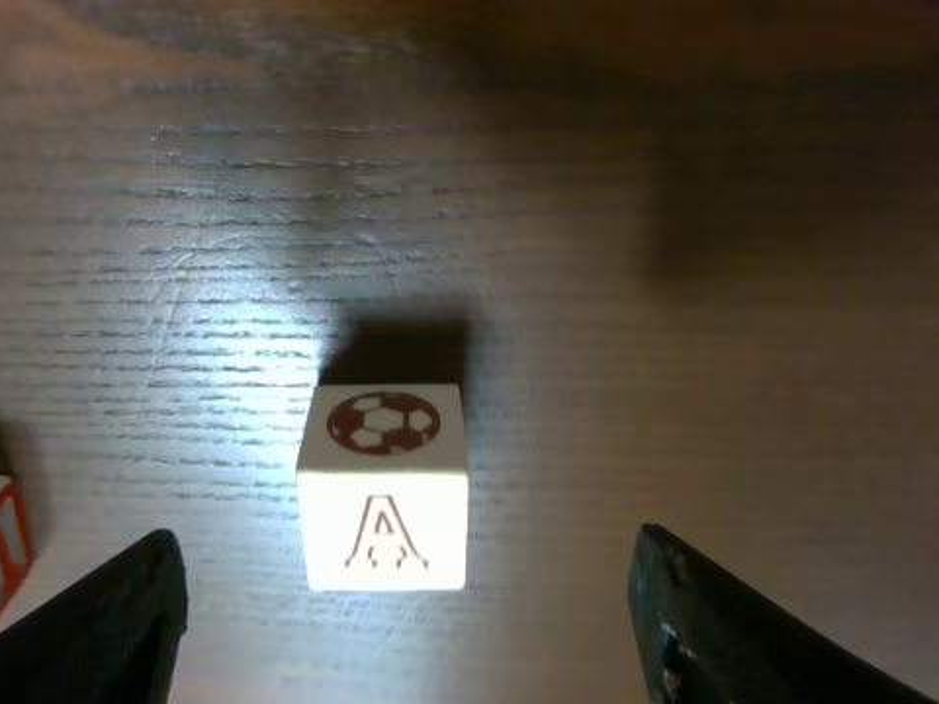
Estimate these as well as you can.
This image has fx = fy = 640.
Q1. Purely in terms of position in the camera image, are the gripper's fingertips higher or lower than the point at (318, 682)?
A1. The gripper's fingertips are higher in the camera image.

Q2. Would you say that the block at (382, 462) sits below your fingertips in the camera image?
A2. No.

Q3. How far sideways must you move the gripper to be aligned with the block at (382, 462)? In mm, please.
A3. From here, 2mm to the left.

